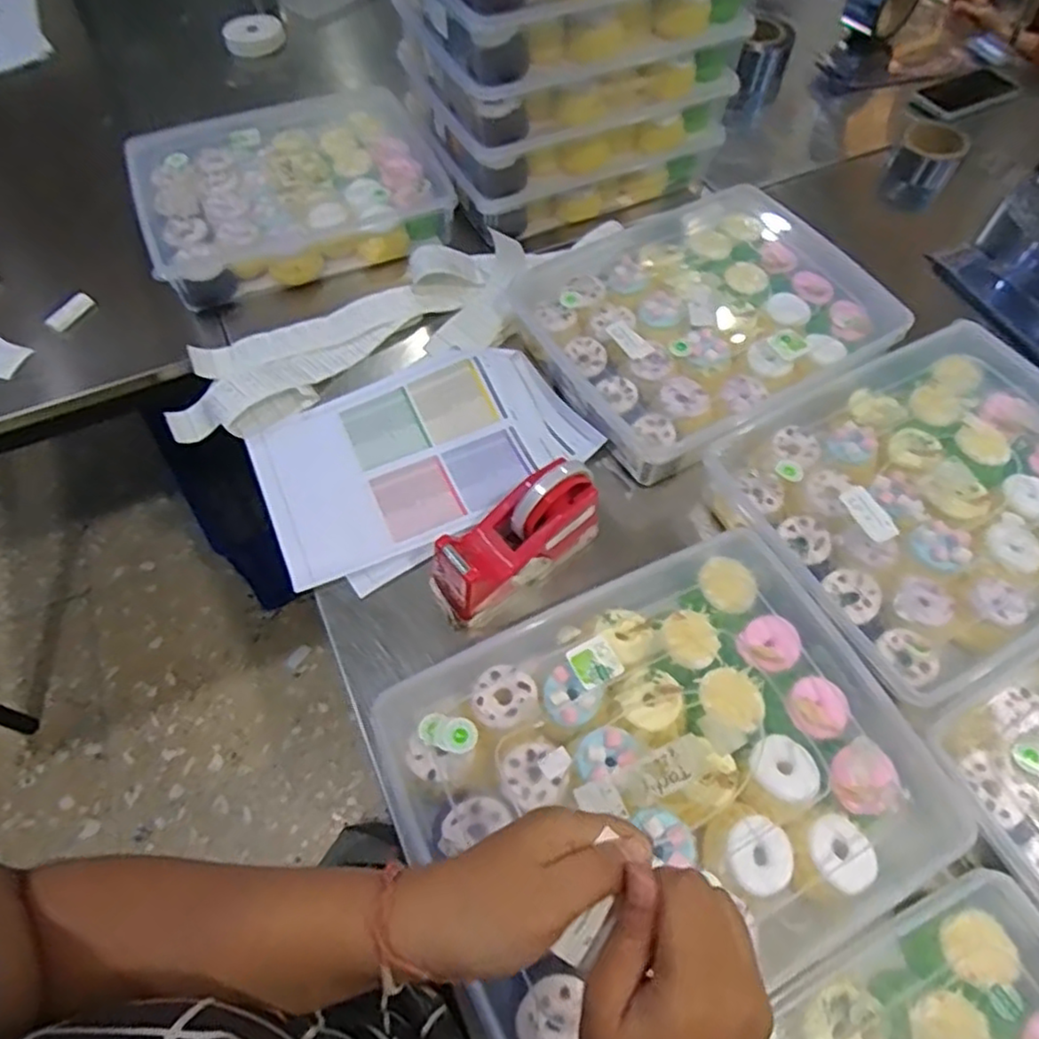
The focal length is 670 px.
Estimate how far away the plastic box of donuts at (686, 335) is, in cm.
76.6
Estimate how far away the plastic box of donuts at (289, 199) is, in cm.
88.3
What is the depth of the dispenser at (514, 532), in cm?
60.2
